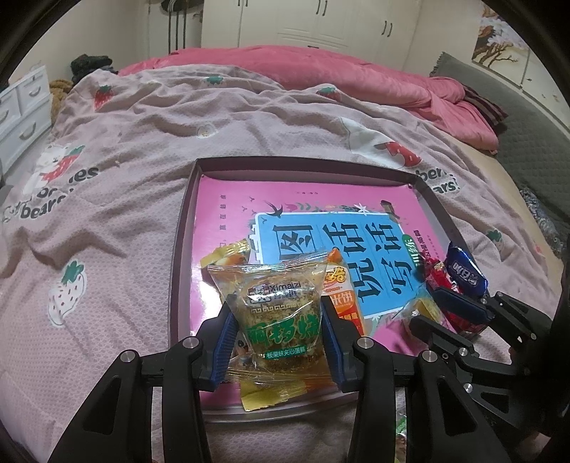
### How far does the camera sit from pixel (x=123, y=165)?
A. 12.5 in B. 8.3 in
B

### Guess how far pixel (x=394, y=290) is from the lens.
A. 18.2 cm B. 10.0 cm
A

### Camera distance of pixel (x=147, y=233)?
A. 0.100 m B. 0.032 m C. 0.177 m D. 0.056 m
C

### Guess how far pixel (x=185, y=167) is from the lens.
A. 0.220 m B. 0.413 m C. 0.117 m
A

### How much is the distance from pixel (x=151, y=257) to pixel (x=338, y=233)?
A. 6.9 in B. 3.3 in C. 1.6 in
A

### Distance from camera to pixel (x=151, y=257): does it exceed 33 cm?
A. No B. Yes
A

